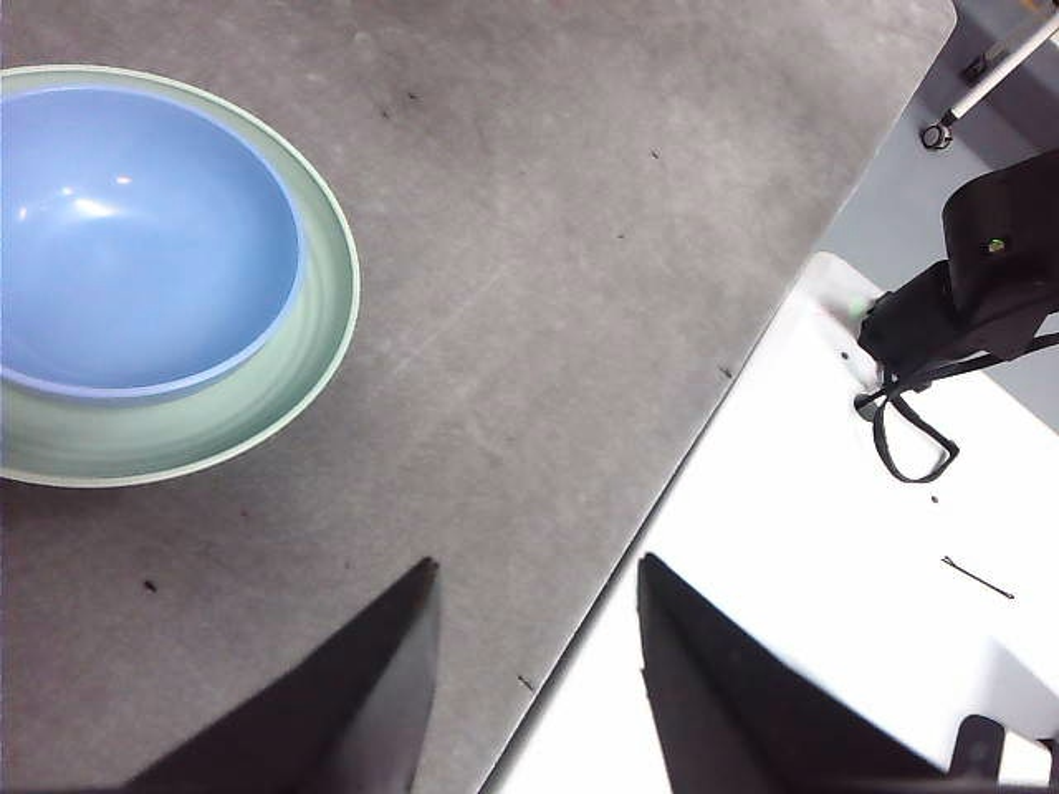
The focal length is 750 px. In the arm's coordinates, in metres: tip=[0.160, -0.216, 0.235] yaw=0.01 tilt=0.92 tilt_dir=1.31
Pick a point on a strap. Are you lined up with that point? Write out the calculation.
Strap: at (896, 444)
Spot straight below the gripper: (367, 724)
Error right in the picture ≈ 0.315 m
Error up in the picture ≈ 0.176 m
Picture right, in the arm's axes = (cos(yaw), sin(yaw)) = (cos(0.01), sin(0.01)) = (1.000, 0.010)
Picture up, in the arm's axes = (-sin(yaw), cos(yaw)) = (-0.010, 1.000)
Move = error right · picture right + error up · picture up = 0.315 · (1.000, 0.010) + 0.176 · (-0.010, 1.000) = (0.313, 0.179) m
New position = tip + move = (0.160, -0.216) + (0.313, 0.179) = (0.473, -0.037) m
Length of the move = √(0.313² + 0.179²) = 0.361 m
Lined up (within 0.02 m)? 0.361 ≥ 0.02, so no
